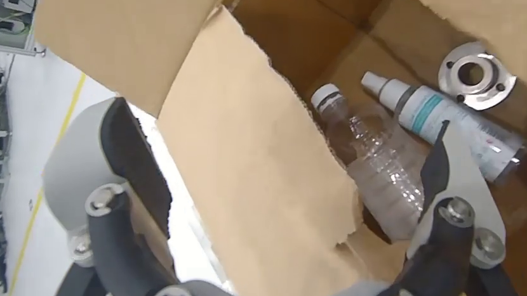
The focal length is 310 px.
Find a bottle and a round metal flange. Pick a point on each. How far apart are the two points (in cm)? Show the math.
Bottle: at (421, 108), depth ≈ 24.4 cm
Round metal flange: at (472, 76), depth ≈ 24.5 cm
Gap in the image plane ≈ 5.0 cm
Depth gap = 24.5 - 24.4 = 0.1 cm
Straight-line distance = √(gap in the image plane² + depth gap²) = √(5.0² + 0.1²) = 5.0 cm
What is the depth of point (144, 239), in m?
0.080
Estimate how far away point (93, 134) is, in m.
0.089
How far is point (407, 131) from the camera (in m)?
0.269
